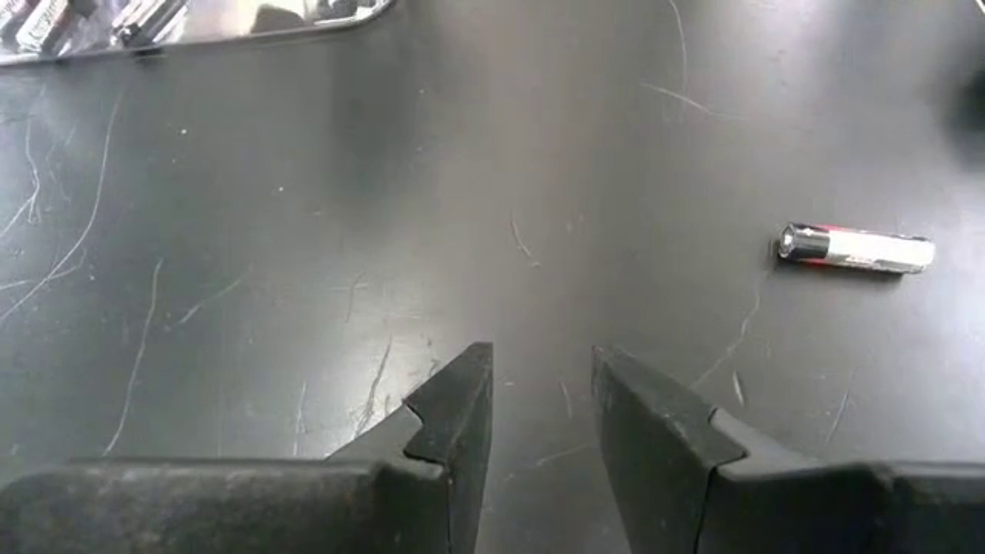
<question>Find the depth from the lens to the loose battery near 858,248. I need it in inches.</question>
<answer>Depth: 7.6 in.</answer>
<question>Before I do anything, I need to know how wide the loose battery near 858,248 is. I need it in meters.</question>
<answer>Probably around 0.015 m.</answer>
